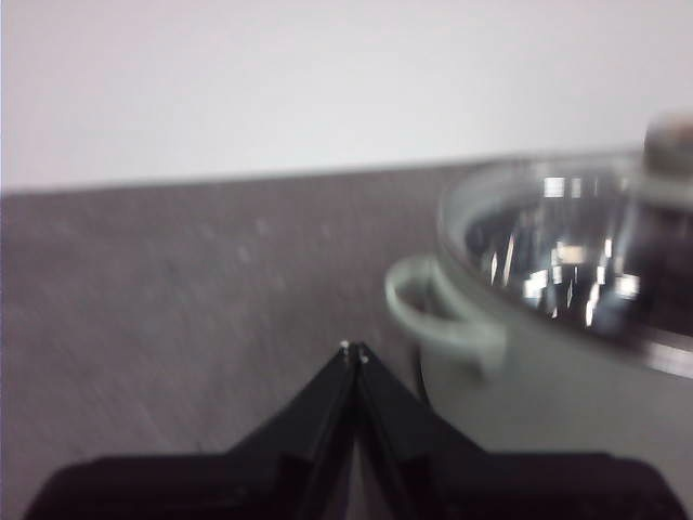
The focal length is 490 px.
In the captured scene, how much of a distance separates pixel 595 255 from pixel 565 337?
20.8 cm

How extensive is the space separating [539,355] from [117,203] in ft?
2.050

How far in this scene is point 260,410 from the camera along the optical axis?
33.6 centimetres

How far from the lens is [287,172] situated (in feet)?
2.477

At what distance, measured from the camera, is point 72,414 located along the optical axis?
33.8 centimetres

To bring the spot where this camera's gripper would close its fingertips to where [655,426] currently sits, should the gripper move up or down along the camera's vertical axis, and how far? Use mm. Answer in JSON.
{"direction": "down", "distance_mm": 34}

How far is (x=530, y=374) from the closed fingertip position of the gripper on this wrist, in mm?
107

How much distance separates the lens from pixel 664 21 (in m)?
0.742

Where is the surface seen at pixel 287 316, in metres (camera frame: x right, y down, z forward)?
(-0.059, 0.049, 0.429)

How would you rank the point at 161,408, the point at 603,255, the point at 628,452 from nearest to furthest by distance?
the point at 628,452 < the point at 161,408 < the point at 603,255

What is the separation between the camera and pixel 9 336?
417 millimetres

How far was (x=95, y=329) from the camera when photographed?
421 millimetres

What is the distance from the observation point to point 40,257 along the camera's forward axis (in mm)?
536

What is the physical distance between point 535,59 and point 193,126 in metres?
0.518

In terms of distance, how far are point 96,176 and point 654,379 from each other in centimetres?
75.4

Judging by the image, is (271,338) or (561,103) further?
(561,103)

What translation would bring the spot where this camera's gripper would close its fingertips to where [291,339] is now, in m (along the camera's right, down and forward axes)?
(-0.051, 0.038, 0.269)

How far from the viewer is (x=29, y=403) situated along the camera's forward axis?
13.68 inches

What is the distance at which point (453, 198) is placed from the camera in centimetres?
30.8

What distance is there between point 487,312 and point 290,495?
0.170 m

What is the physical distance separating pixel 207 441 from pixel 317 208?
0.369 meters

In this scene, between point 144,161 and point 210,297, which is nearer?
point 210,297

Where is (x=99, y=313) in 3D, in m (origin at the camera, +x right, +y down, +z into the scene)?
(-0.228, 0.047, 0.442)

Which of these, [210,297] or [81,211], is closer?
[210,297]

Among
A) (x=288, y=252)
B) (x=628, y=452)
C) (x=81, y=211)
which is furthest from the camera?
(x=81, y=211)

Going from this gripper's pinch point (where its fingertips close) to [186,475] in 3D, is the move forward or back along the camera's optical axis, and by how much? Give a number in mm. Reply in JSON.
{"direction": "back", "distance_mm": 78}

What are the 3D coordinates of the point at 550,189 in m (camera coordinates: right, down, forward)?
(0.137, -0.050, 0.345)
